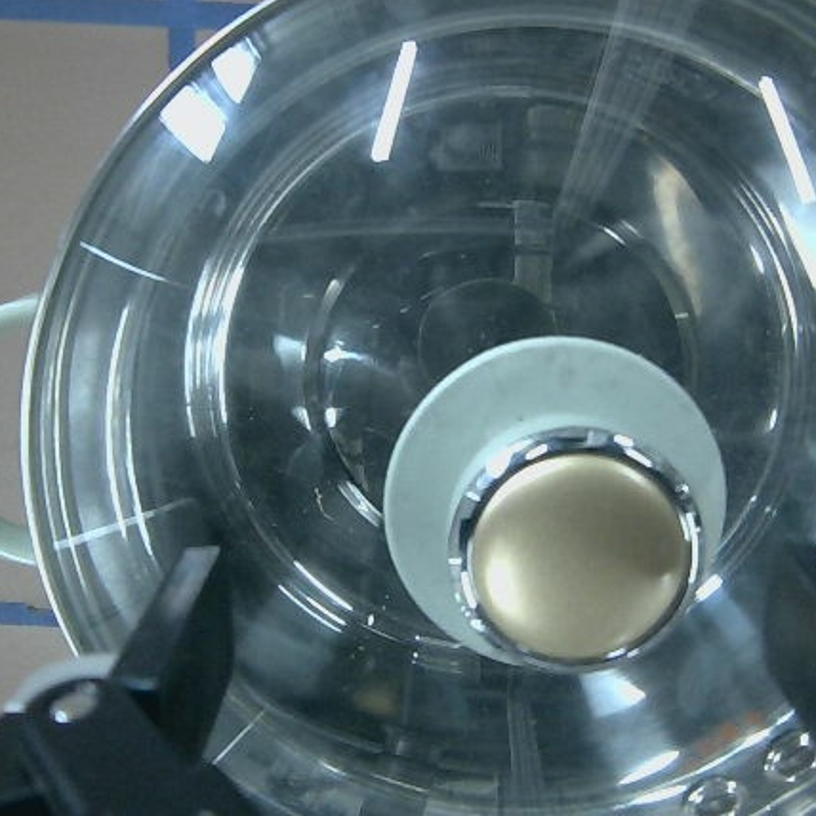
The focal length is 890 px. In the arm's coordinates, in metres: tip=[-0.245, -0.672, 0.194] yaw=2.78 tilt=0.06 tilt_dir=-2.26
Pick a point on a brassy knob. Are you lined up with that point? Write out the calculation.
Brassy knob: at (578, 559)
Where the gripper would land: (495, 571)
Error right in the picture ≈ 0.013 m
Error up in the picture ≈ 0.005 m
Picture right, in the arm's axes = (cos(yaw), sin(yaw)) = (cos(2.78), sin(2.78)) = (-0.935, 0.354)
Picture up, in the arm's axes = (-sin(yaw), cos(yaw)) = (-0.354, -0.935)
Move = error right × picture right + error up × picture up = 0.013 × (-0.935, 0.354) + 0.005 × (-0.354, -0.935) = (-0.014, 0.000) m
New position = tip + move = (-0.245, -0.672) + (-0.014, 0.000) = (-0.259, -0.672) m
Distance to move = √((-0.014)² + 0.000²) = 0.014 m
Lined up (within 0.02 m)? 0.014 < 0.02, so yes
